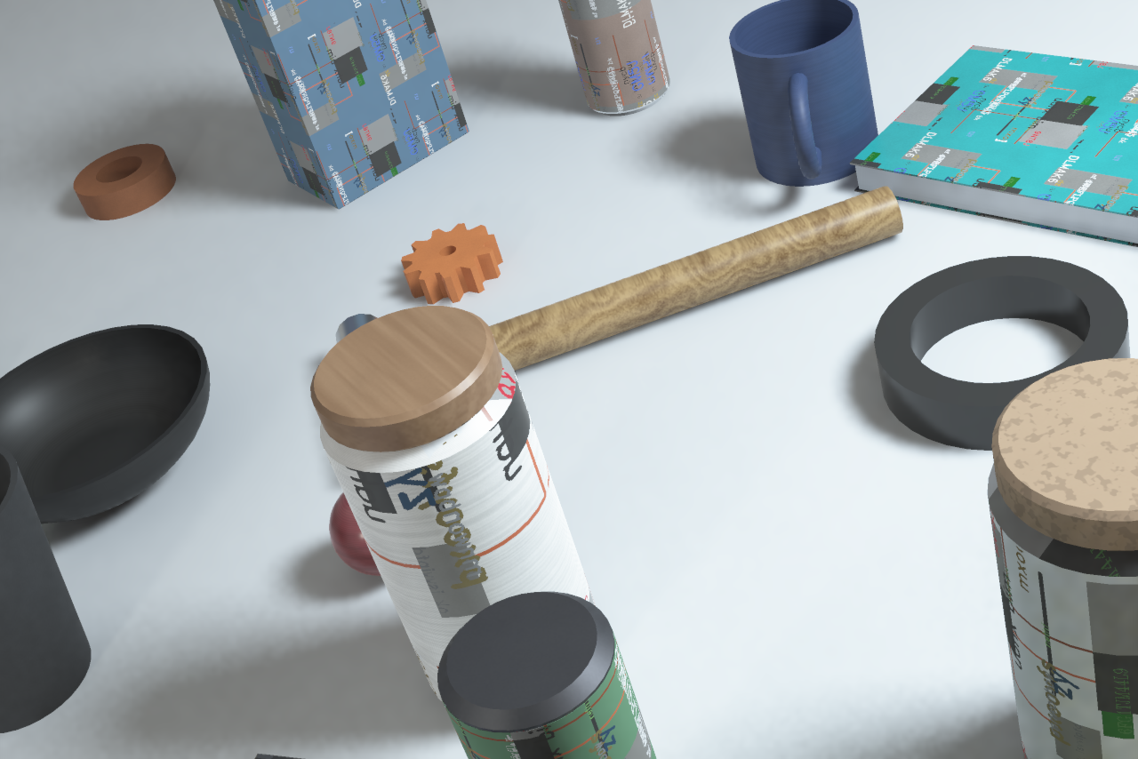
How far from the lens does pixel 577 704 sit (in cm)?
45.3

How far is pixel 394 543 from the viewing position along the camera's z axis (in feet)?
1.893

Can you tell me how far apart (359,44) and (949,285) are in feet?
1.316

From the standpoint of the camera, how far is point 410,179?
100.2cm

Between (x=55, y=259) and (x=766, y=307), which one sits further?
(x=55, y=259)

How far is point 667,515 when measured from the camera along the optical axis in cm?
70.2

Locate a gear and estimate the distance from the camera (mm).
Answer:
(452, 263), 879 mm

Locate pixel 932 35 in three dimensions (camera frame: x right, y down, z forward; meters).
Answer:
(0.217, -0.206, 0.979)

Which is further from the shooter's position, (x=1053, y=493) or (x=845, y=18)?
(x=845, y=18)

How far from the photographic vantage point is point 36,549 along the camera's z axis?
0.676 m

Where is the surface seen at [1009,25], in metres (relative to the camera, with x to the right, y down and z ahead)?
(0.260, -0.209, 0.964)

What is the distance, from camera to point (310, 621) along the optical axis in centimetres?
70.7

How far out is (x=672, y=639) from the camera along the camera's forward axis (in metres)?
0.644

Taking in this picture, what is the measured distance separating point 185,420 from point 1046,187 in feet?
1.413

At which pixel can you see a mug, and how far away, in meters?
(805, 90), 0.826 meters

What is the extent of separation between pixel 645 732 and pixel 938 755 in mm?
133

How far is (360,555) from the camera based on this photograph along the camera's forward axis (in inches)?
27.31

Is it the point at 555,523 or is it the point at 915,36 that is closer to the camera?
the point at 555,523

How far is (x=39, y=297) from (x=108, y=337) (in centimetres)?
15.9
